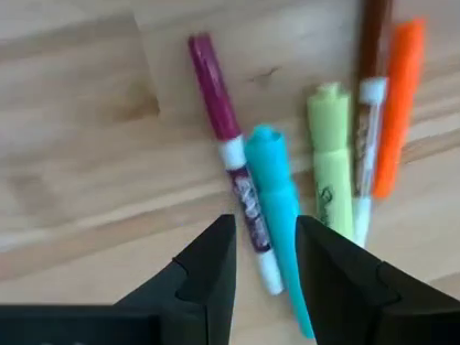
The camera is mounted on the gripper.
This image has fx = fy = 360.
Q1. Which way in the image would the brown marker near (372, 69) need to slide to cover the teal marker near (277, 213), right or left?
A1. left

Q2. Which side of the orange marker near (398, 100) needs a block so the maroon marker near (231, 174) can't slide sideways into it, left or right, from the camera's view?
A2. left

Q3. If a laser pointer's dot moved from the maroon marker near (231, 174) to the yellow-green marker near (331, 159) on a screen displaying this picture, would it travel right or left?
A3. right

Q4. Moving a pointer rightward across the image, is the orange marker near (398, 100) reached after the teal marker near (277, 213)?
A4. yes

